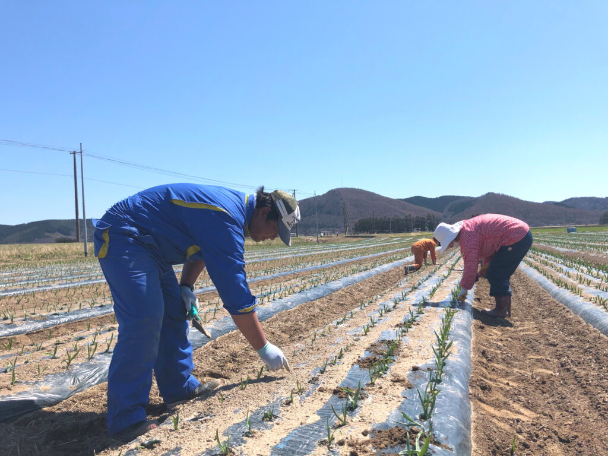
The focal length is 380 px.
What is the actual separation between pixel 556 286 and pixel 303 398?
574cm

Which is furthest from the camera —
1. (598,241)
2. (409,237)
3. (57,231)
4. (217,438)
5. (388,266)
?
(57,231)

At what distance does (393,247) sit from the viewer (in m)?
24.8

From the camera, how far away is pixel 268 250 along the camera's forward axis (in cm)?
2269

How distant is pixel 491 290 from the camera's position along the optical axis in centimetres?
495

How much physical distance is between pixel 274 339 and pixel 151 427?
216 centimetres

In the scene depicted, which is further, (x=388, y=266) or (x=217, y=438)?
(x=388, y=266)

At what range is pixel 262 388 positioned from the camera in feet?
8.10

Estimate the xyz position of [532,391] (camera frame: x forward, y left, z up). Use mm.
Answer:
(2793, -1695, -1212)

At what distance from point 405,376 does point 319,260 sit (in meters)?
12.5

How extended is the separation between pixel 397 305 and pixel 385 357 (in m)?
2.42

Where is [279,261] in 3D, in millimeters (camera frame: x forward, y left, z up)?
(15102, 963, -1344)

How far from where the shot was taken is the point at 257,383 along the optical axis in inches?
102

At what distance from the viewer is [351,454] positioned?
1646 mm

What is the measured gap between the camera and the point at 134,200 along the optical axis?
2188mm

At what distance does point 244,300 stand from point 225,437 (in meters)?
0.66

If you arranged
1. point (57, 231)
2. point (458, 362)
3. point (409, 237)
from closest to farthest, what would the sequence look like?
point (458, 362) < point (409, 237) < point (57, 231)

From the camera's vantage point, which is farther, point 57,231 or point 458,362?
point 57,231

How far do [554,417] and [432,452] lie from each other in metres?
1.26

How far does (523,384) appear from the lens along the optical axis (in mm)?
2928

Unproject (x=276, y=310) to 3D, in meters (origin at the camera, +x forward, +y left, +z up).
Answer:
(5.30, 0.39, -1.16)

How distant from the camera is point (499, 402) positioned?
2561mm
